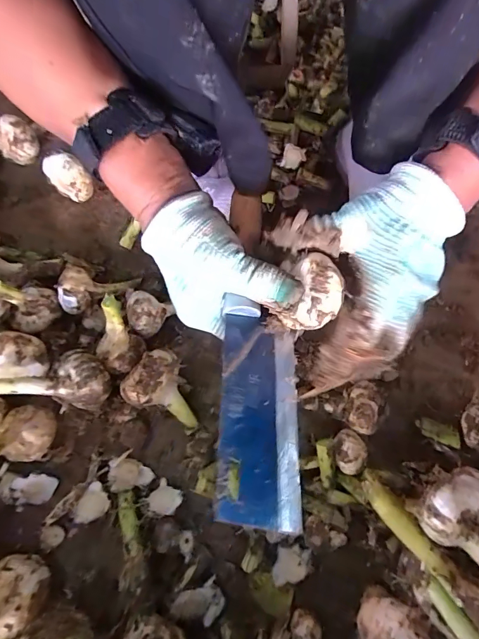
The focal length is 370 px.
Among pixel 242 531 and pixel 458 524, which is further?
pixel 242 531

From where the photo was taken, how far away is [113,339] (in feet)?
1.28

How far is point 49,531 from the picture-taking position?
1.166ft

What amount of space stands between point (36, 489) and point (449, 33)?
0.47m

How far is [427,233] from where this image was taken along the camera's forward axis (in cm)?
22.4

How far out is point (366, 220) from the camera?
22.9 cm

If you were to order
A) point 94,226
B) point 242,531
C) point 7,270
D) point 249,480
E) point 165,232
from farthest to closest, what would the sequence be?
point 94,226 > point 7,270 > point 242,531 > point 165,232 > point 249,480

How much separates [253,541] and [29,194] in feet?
1.60

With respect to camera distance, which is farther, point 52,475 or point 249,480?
point 52,475

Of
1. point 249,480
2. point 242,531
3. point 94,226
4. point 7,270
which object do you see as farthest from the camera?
point 94,226

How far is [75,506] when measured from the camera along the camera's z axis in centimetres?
35.2

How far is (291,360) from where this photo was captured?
25.4 centimetres

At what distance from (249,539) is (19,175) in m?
0.52

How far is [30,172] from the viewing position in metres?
0.52

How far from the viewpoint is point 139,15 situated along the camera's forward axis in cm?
20.6

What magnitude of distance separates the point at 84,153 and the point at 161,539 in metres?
0.32

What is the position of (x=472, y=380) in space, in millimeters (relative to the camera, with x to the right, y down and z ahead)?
(243, 63, 372)

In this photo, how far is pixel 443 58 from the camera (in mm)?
201

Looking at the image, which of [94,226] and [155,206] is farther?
[94,226]

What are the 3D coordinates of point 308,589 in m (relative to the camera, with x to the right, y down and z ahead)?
(0.062, 0.237, 0.331)

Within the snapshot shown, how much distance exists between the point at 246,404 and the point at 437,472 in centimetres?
18.2

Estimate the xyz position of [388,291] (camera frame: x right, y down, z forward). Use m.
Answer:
(0.095, -0.018, 0.229)

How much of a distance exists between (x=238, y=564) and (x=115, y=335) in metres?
0.24
